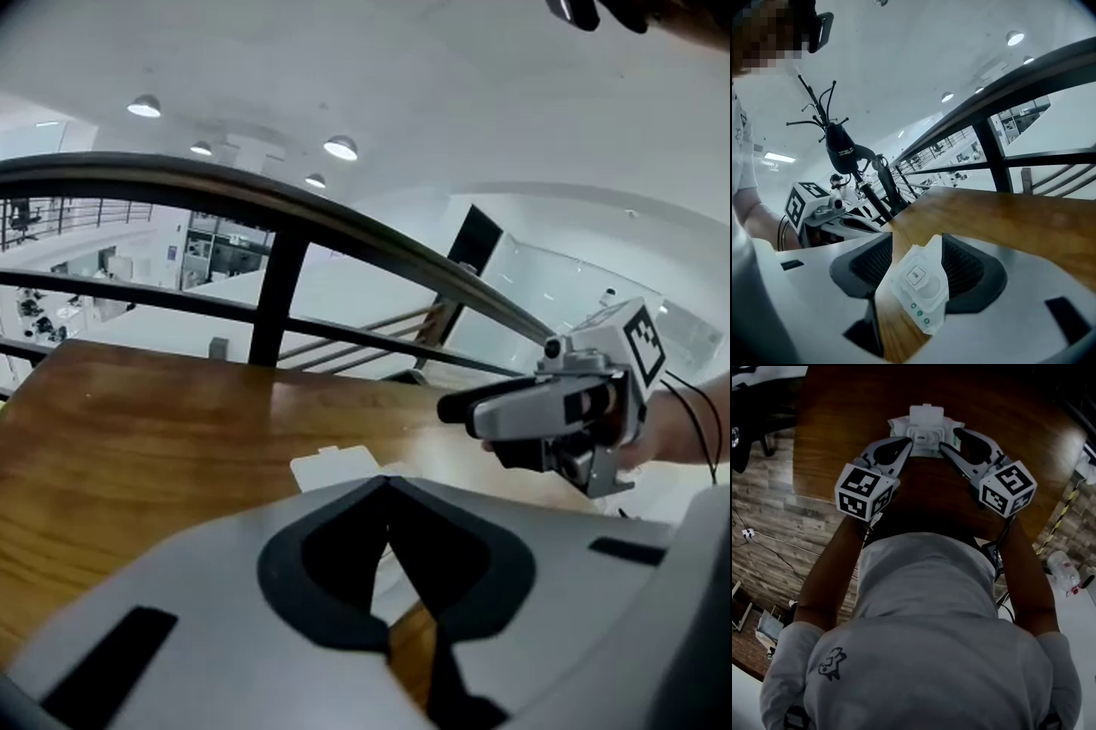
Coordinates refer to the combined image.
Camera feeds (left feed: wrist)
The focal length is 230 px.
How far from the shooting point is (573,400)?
0.383ft

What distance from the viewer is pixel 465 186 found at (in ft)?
7.061

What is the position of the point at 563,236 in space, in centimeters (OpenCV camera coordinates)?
(304.9, -203.9, 256.8)

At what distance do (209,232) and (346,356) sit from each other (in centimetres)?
555.8

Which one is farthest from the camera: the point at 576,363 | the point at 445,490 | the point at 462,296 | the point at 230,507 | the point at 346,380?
the point at 462,296

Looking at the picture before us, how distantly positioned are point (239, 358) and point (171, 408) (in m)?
1.897

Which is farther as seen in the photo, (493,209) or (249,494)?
(493,209)

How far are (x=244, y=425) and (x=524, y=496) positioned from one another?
0.463 meters

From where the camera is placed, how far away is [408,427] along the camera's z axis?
38.2 centimetres

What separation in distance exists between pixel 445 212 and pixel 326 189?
3248 millimetres

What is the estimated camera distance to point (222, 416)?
255 mm

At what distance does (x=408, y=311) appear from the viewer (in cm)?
231.0

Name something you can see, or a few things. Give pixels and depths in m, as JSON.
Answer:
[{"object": "railing", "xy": [275, 299], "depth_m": 0.407}]

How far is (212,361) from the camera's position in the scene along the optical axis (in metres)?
0.330

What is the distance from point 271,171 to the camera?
4.008 metres

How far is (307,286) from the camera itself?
1877 millimetres

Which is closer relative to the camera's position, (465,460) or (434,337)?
(465,460)

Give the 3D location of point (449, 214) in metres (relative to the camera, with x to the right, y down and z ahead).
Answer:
(1.151, -2.094, 2.728)
